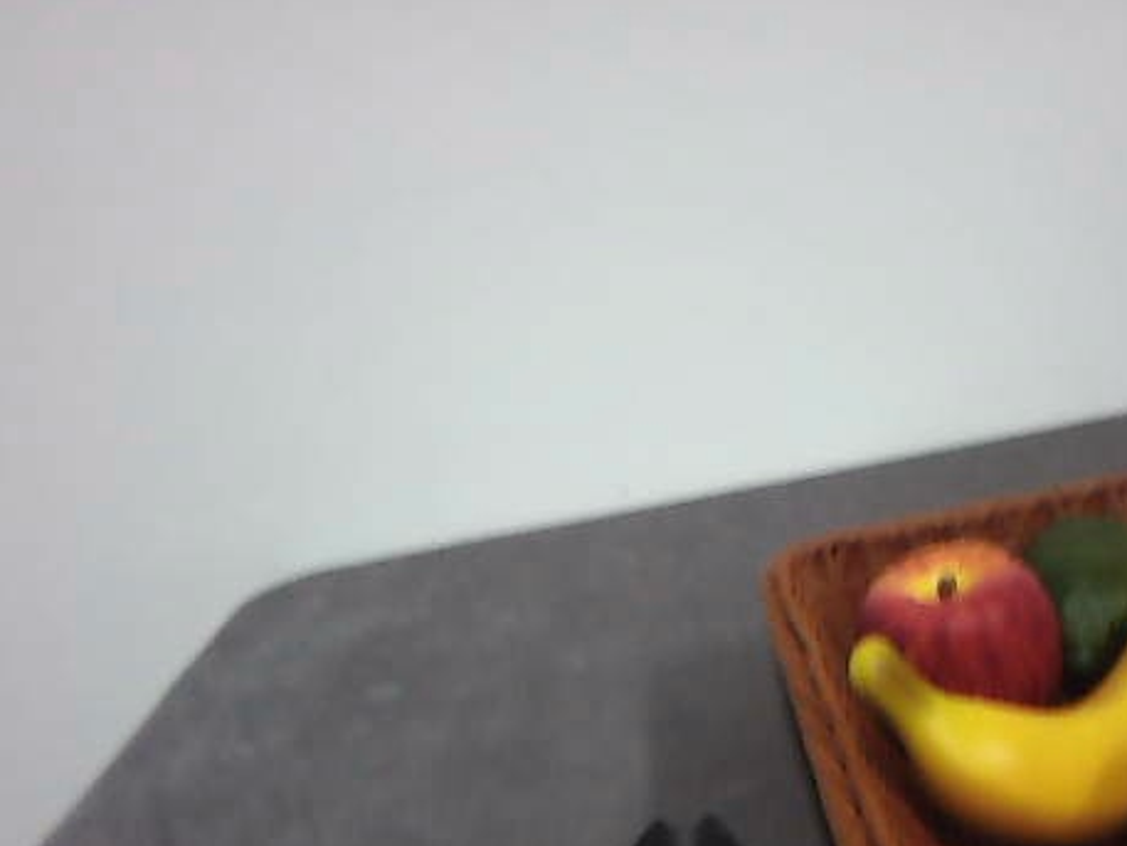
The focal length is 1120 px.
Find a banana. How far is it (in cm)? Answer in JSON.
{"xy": [1032, 778], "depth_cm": 31.3}
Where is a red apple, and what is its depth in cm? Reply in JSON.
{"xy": [967, 612], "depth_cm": 36.2}
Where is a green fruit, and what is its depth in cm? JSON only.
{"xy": [1098, 563], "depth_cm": 40.7}
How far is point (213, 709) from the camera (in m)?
0.584
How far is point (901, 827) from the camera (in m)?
0.318
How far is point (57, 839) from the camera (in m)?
0.488
